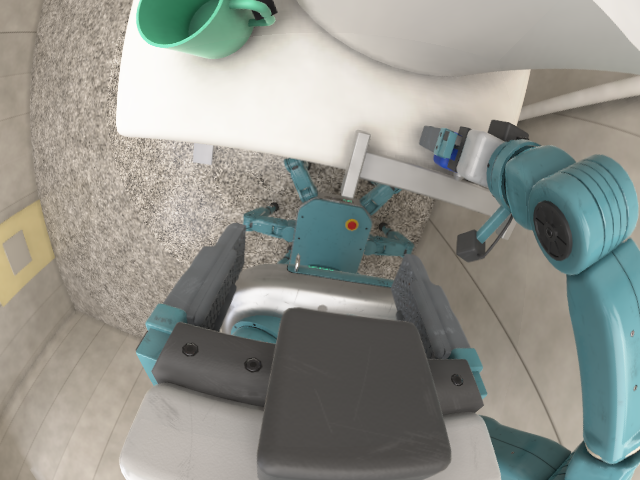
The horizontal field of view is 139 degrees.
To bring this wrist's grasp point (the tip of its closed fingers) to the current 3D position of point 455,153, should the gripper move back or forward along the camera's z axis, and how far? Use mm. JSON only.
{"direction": "forward", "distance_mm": 130}

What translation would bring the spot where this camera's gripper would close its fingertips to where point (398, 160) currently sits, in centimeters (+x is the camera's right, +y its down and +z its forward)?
(10.4, -11.9, 17.8)

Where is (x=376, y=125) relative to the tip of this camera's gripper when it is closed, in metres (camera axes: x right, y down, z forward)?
(0.074, -0.165, 0.168)

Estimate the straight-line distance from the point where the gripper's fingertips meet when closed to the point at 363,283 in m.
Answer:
0.337

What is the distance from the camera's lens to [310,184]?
0.922 m

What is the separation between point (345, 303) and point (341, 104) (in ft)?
1.047

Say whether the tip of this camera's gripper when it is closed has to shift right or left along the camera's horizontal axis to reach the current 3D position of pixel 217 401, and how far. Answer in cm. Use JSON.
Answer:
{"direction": "left", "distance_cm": 2.6}

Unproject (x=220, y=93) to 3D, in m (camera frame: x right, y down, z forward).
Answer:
(-0.136, -0.201, 0.306)

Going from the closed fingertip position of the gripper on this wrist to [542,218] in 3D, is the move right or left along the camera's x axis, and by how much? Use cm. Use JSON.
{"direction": "right", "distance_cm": 14.6}

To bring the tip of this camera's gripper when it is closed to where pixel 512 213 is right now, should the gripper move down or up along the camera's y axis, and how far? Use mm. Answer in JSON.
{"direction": "up", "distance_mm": 34}

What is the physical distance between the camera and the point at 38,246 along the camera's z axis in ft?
4.071

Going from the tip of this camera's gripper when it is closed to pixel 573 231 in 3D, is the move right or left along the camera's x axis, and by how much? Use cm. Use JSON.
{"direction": "right", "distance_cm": 14.3}

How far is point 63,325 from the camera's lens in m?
1.549

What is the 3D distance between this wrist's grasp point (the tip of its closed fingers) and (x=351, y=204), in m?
0.803

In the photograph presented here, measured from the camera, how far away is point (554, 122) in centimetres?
46.9

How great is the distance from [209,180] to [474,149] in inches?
46.75

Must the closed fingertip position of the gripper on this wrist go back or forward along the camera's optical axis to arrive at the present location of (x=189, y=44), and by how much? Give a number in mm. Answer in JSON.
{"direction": "forward", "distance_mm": 29}

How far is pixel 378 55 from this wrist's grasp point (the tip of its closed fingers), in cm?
24.9

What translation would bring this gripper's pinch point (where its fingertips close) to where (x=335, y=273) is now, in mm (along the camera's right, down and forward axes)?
(27, 51, 331)

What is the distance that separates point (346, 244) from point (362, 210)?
0.151 metres
